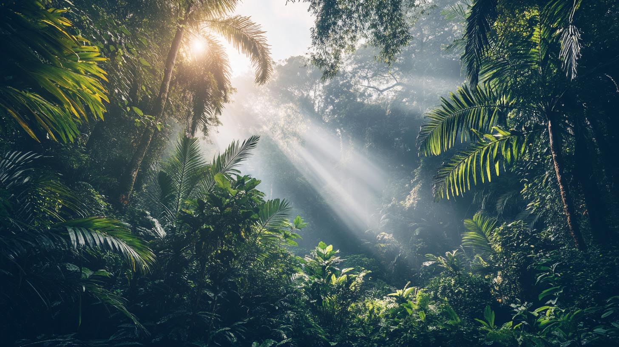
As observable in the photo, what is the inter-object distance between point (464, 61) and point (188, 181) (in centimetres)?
528

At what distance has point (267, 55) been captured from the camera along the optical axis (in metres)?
6.61

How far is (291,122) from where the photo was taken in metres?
23.0

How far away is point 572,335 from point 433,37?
22575mm

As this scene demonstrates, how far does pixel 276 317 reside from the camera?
11.1 feet

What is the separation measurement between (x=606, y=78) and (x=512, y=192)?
5535 mm

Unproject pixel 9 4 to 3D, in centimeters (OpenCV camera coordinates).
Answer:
(-141, -79, 118)

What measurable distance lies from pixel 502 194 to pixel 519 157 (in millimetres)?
5985

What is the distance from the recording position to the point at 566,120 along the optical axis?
4312mm

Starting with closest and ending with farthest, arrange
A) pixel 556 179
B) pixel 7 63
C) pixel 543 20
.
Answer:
pixel 7 63
pixel 543 20
pixel 556 179

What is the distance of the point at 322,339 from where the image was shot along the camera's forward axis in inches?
126

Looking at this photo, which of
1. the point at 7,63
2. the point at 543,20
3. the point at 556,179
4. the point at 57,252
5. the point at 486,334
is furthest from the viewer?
the point at 556,179

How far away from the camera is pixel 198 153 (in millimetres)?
5059

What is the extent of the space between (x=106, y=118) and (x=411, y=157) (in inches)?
603

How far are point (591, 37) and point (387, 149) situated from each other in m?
13.5

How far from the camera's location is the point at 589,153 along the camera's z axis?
4.12 m

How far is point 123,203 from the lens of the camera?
4.51 m

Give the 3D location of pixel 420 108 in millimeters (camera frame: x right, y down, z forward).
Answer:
(7434, -4364, 16859)

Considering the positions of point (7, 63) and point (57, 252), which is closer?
point (7, 63)

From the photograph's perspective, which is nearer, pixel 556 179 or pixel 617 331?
pixel 617 331

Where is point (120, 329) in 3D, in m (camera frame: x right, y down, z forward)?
(-2.01, 1.66, 2.68)

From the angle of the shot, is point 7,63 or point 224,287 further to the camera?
point 224,287

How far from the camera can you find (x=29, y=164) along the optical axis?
3.18 m
